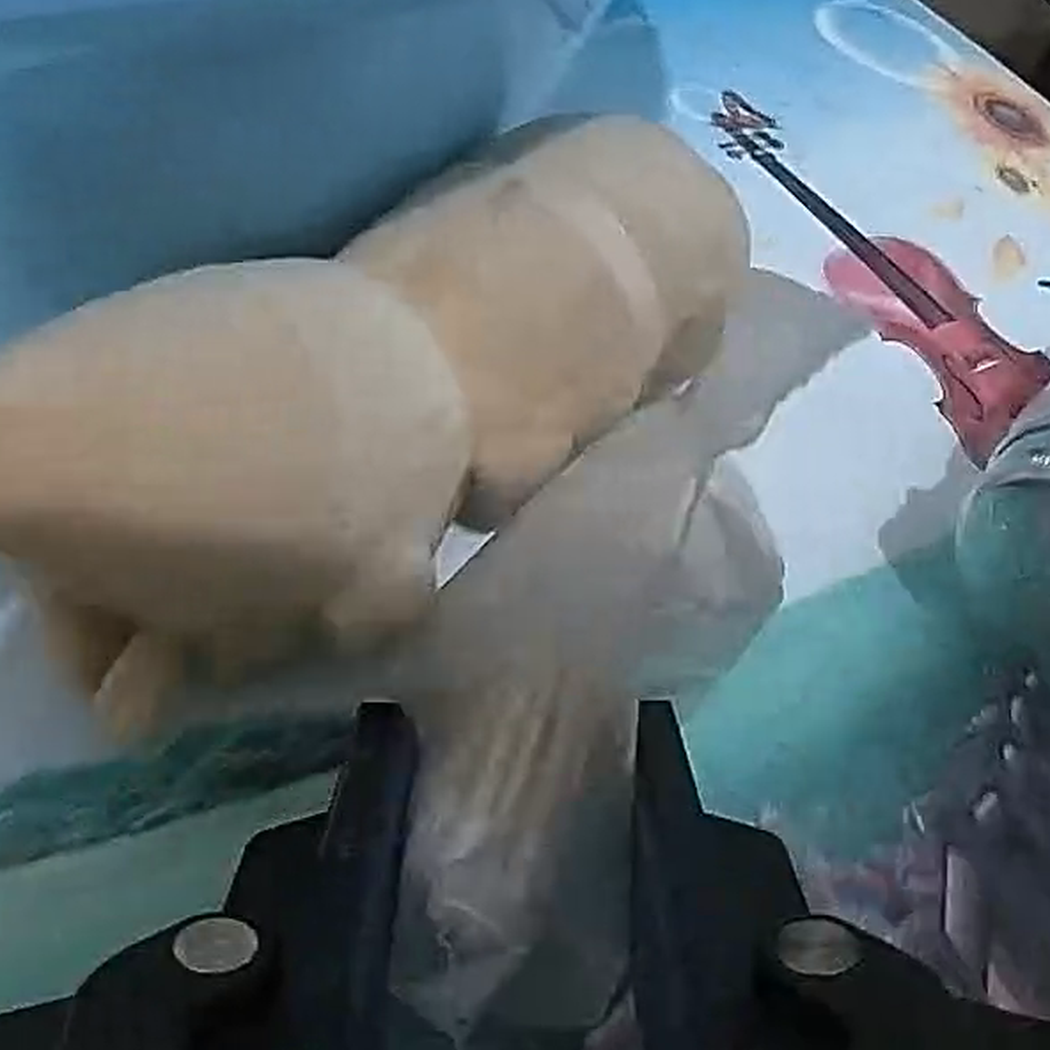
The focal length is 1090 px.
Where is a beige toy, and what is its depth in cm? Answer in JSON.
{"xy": [572, 265], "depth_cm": 13.5}
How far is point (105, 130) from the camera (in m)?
0.112
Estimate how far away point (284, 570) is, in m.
0.115
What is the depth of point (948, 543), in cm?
17.6
